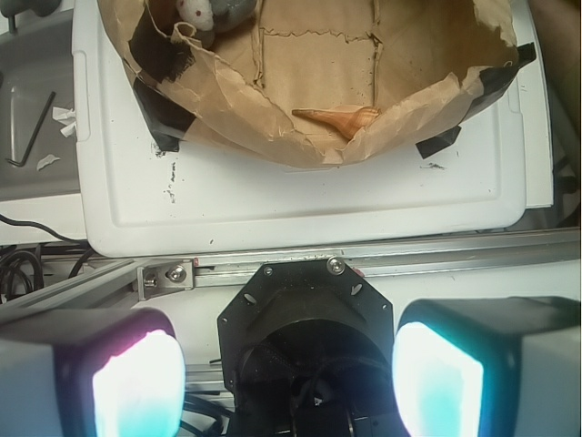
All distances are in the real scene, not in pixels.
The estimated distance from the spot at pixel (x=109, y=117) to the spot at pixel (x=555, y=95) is 43.2 centimetres.
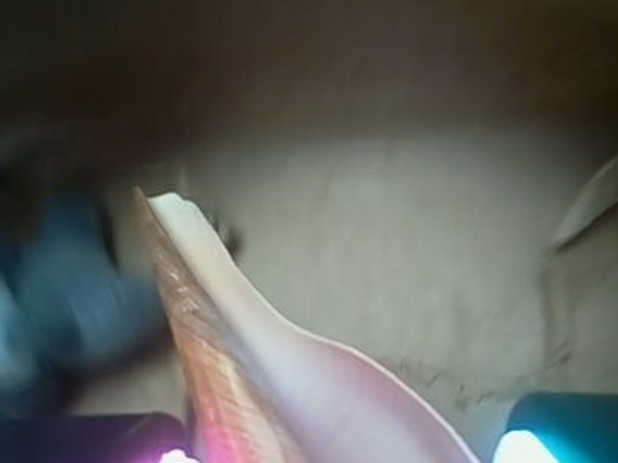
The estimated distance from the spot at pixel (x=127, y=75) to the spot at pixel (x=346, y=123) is 7.7 centimetres.
